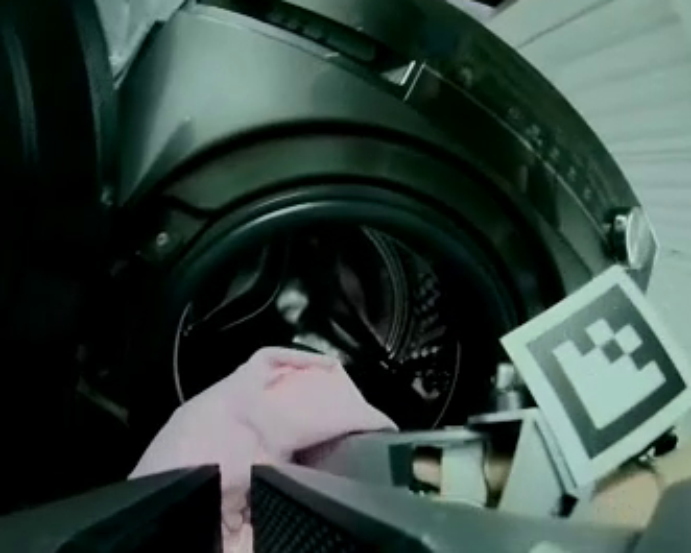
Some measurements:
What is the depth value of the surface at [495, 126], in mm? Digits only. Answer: 262
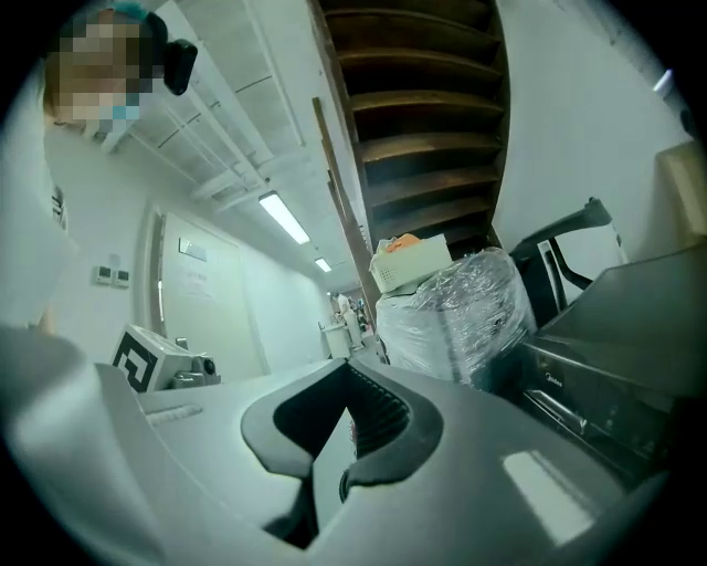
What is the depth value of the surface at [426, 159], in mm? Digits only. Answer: 842
